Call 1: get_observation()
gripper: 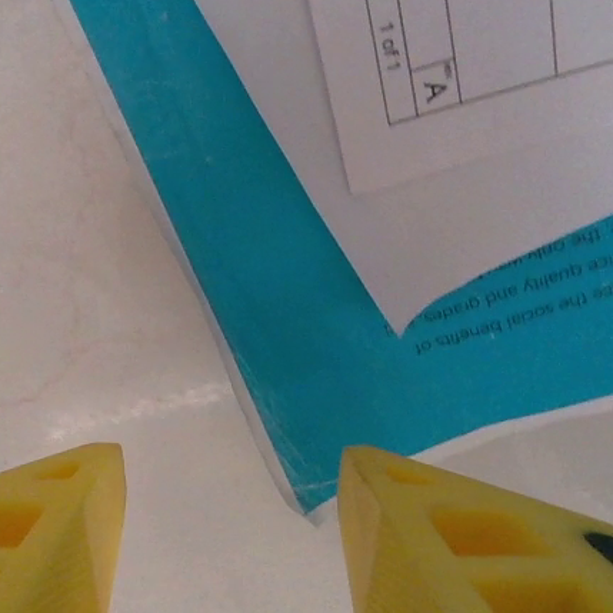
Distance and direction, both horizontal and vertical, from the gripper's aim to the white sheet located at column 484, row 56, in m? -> 0.042 metres right, 0.062 metres up
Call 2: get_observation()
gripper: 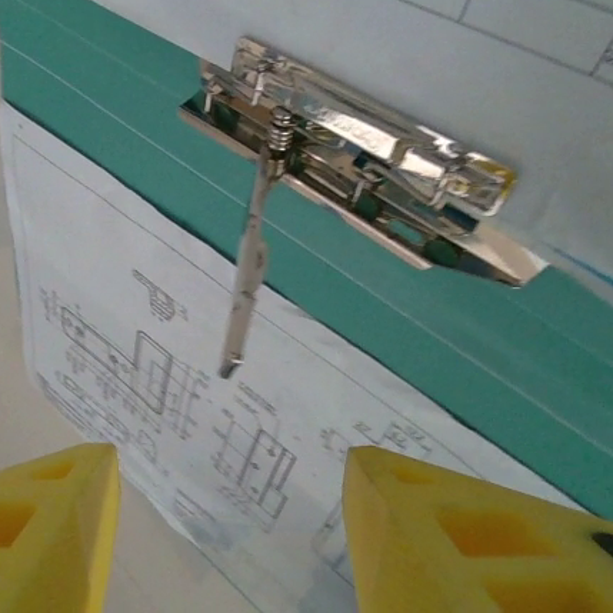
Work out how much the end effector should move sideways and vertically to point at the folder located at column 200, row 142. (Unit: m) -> 0.009 metres left, 0.032 metres up
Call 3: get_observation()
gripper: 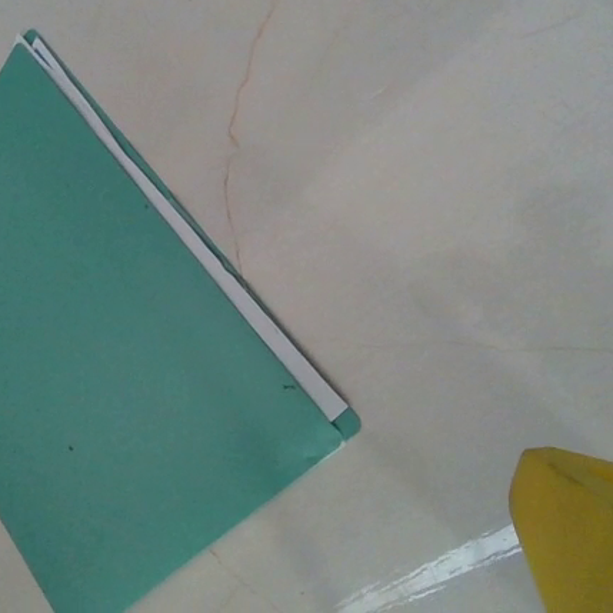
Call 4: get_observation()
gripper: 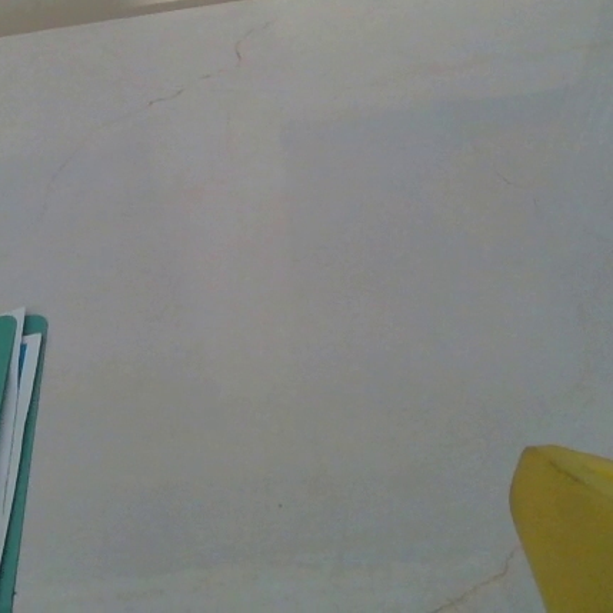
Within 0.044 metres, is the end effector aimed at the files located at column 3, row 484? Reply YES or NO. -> NO
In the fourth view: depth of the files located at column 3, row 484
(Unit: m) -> 0.178 metres
